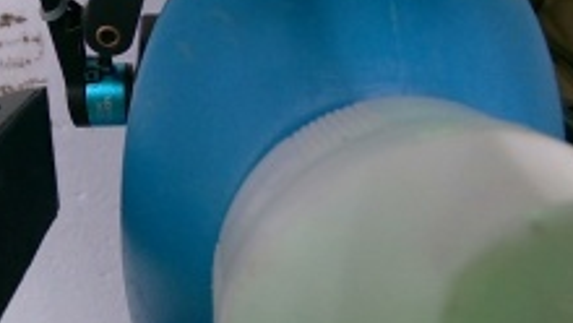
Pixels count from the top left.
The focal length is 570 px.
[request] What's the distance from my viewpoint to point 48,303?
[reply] Its depth is about 0.293 m.
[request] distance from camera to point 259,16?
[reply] Estimated at 0.085 m.
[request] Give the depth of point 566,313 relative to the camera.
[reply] Somewhere near 0.059 m.
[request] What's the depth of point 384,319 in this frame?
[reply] Close to 0.059 m.
